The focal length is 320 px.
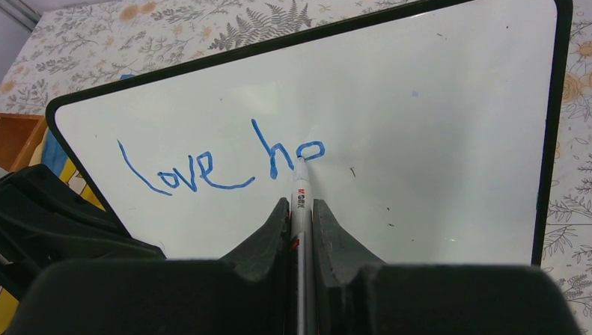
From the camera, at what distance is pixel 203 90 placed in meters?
0.185

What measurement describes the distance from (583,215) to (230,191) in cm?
28.7

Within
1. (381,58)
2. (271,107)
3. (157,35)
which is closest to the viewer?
(381,58)

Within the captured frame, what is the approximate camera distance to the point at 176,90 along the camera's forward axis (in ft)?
0.616

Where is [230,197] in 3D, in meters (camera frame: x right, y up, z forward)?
(-0.045, -0.021, 0.223)

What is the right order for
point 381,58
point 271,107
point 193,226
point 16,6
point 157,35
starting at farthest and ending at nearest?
1. point 16,6
2. point 157,35
3. point 193,226
4. point 271,107
5. point 381,58

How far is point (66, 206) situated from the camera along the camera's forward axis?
25.8 centimetres

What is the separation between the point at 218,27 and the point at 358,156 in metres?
0.398

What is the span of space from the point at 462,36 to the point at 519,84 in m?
0.038

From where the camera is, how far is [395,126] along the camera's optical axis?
0.176m

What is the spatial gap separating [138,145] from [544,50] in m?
0.232

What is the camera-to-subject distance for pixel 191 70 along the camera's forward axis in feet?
0.591

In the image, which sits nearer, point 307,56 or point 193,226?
point 307,56

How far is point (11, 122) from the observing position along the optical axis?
47.3 cm

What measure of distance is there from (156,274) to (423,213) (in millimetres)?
194

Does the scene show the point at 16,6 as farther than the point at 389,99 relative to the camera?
Yes

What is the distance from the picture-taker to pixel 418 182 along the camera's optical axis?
0.627 feet

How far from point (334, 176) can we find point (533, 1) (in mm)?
128

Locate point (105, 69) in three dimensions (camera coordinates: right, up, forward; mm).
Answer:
(-311, 161, 532)

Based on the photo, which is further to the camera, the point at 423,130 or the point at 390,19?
the point at 423,130

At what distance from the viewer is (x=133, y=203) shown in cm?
24.2

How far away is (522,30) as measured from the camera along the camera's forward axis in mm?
142

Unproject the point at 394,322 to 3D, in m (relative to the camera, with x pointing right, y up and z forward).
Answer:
(0.010, -0.016, 0.032)
